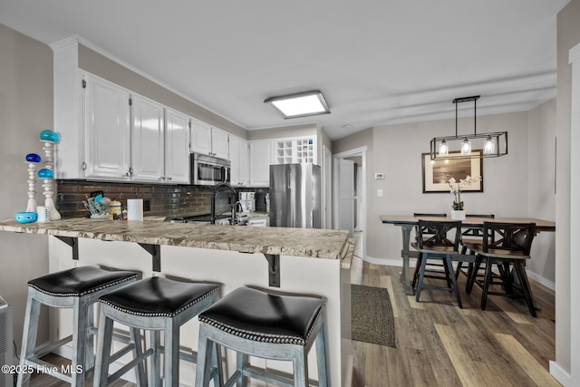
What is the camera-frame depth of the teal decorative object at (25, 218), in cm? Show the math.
Opposite edges: (14, 217), (37, 217)
True size across the line of sight ≈ 14.6 cm
Size in the image = 37 − 14 = 23 px
Focal length ≈ 240 px
Depth = focal length × true size ÷ size in the image = 240 × 14.6 ÷ 23 = 152.3 cm
